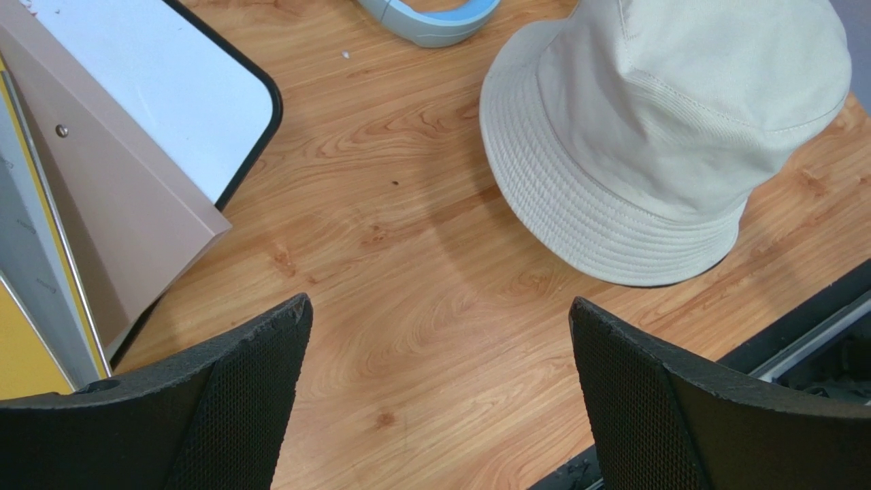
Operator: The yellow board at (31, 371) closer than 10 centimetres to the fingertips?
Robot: no
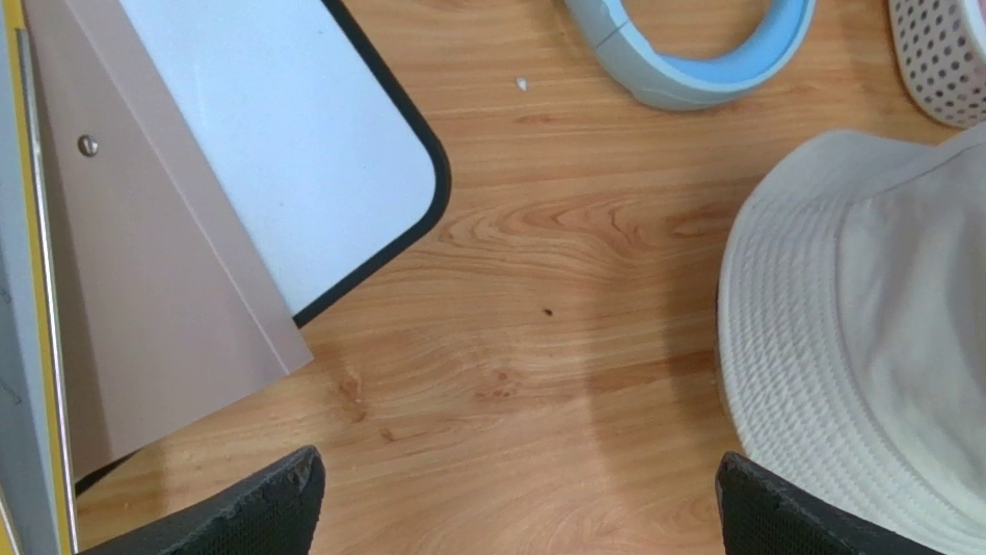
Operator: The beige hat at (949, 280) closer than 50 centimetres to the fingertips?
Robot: yes
